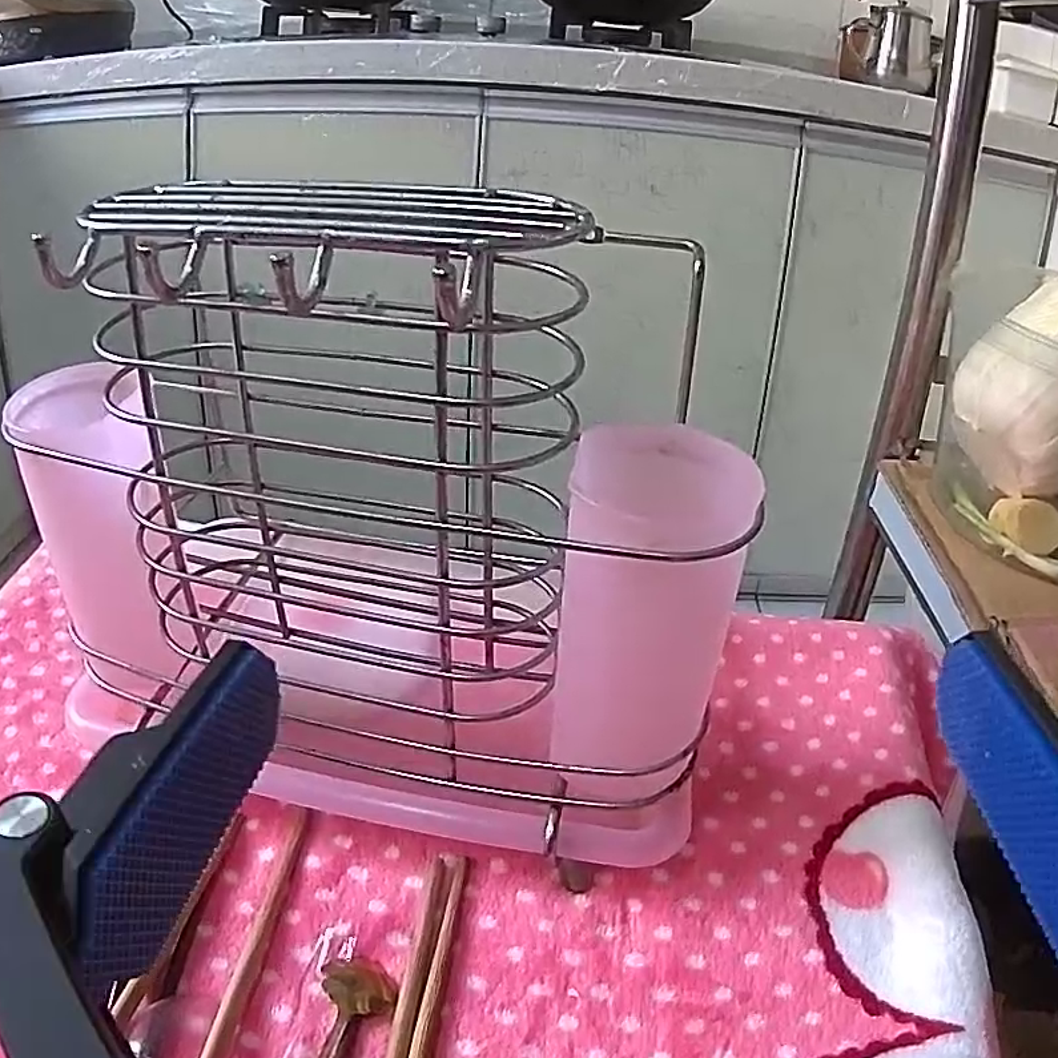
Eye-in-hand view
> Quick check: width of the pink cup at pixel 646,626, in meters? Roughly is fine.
0.05 m.
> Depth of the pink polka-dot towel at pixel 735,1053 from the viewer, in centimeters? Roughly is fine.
21 cm.
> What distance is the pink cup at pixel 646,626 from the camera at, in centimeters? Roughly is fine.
23 cm.
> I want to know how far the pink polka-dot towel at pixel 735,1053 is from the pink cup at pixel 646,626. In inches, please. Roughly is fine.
6 in.
